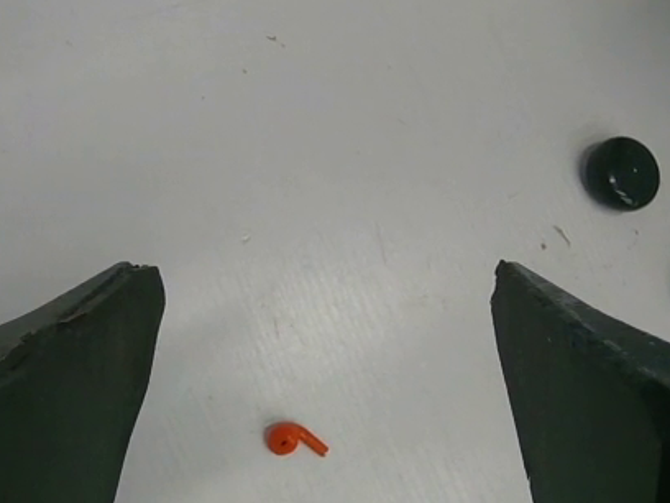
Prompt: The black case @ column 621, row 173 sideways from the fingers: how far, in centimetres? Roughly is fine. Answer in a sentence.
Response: The left/right displacement of the black case @ column 621, row 173 relative to the tool tip is 19 cm right.

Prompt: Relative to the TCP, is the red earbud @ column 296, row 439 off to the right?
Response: No

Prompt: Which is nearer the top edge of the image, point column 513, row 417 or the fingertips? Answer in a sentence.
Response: The fingertips are nearer the top of the image than point column 513, row 417.

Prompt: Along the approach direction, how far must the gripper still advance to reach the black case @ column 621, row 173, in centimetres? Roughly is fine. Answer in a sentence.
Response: Counting only the direction the gripper points, the black case @ column 621, row 173 is ahead of the jaw tips by 19 cm.

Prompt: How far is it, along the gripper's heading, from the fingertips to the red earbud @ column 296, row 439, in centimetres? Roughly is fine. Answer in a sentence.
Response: The fingertips would draw level with the red earbud @ column 296, row 439 after a forward move of 3 cm.

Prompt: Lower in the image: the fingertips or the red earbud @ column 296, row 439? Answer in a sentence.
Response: The red earbud @ column 296, row 439 is lower in the image.

